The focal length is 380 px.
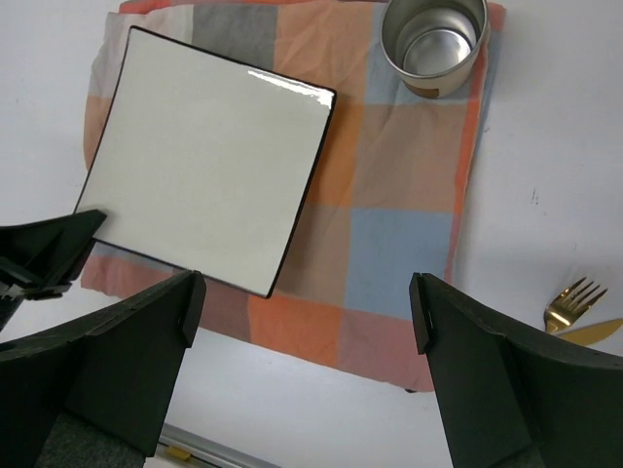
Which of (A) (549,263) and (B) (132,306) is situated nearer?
(B) (132,306)

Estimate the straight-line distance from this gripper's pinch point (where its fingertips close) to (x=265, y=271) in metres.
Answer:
0.236

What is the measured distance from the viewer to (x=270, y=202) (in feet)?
1.236

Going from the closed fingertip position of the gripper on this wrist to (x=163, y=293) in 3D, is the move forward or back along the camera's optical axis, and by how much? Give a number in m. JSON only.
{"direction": "back", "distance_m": 0.030}

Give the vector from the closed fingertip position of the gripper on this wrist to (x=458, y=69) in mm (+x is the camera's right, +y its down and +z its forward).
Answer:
(111, -142, 139)

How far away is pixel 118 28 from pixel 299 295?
0.386 meters

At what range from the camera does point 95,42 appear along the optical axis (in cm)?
51.3

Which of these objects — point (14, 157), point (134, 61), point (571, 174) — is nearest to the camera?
point (571, 174)

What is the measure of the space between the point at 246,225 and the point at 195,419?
281 millimetres

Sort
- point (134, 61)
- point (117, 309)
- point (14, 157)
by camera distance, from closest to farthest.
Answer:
point (117, 309) → point (134, 61) → point (14, 157)

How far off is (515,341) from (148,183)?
0.376 meters

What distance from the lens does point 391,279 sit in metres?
0.374

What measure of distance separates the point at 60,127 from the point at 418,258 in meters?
0.531

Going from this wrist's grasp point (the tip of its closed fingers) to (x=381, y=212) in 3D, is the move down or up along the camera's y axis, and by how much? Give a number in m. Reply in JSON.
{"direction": "up", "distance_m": 0.038}

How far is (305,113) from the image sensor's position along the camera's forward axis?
37.3 cm

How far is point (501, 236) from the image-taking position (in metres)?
0.348

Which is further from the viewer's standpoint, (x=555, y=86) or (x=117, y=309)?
(x=555, y=86)

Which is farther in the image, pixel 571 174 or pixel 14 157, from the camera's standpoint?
pixel 14 157

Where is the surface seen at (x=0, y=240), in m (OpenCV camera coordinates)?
(-0.288, 0.008, 0.340)

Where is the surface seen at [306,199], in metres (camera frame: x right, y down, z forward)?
(-0.014, -0.032, 0.383)

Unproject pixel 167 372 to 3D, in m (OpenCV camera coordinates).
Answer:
(-0.049, 0.046, 0.123)

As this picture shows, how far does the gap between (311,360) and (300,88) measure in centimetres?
27.9

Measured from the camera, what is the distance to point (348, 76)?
377mm

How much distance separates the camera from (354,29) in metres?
0.371

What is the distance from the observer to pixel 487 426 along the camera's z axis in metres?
0.086

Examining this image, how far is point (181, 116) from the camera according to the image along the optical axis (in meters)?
0.375

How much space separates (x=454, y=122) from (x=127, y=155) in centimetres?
31.8
